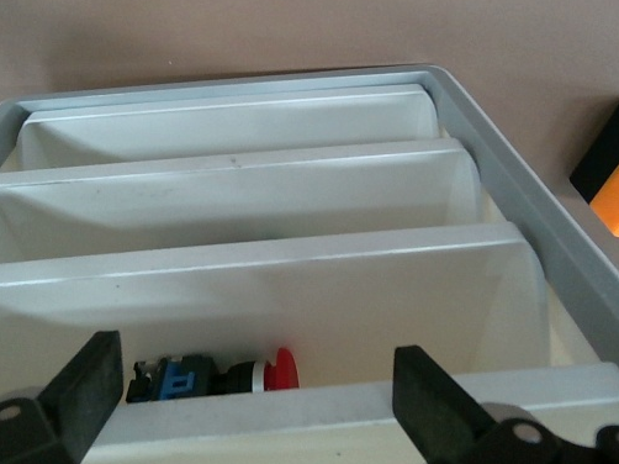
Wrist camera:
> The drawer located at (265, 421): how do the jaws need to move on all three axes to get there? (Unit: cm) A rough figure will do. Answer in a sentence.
From the current fingertip position, the drawer located at (265, 421) is reached by moving 0 cm to the right, 1 cm down and 2 cm back.
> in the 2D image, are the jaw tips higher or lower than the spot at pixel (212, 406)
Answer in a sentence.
The jaw tips are higher in the 2D image.
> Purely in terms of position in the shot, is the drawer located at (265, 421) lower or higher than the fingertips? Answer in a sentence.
In the shot, the drawer located at (265, 421) appears lower than the fingertips.
